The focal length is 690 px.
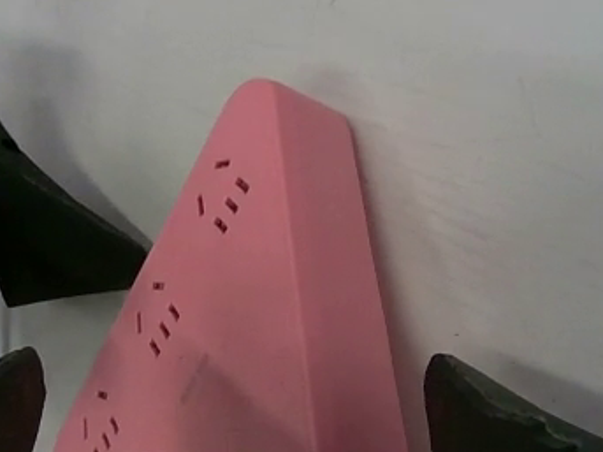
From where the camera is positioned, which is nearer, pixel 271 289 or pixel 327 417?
pixel 327 417

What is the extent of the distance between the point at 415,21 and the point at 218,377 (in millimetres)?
116

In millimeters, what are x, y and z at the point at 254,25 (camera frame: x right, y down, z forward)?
(-17, -70, 250)

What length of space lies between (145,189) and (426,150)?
0.122 m

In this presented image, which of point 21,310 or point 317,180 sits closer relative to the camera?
point 317,180

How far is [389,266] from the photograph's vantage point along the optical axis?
195mm

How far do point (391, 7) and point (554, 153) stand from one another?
71 millimetres

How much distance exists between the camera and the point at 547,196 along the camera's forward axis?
0.563ft

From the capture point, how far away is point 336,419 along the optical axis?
14.6 cm

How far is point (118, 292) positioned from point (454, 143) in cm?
14.5

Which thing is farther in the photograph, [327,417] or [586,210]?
[586,210]

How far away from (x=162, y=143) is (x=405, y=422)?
147 millimetres

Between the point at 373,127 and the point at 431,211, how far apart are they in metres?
0.034

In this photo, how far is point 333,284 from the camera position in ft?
0.545

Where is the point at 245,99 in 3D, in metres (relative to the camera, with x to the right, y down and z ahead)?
(-0.016, -0.035, 0.198)

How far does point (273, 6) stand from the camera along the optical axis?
0.804ft

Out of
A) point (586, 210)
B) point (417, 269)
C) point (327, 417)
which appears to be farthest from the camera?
point (417, 269)

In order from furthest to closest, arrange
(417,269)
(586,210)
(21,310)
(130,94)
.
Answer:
(21,310), (130,94), (417,269), (586,210)

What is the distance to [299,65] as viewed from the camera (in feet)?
0.760

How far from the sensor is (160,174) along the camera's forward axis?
26.5 cm

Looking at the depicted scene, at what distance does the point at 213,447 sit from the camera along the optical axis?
6.47 inches

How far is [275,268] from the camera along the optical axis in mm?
167

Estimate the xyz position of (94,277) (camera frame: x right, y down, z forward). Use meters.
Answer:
(-0.079, 0.020, 0.259)
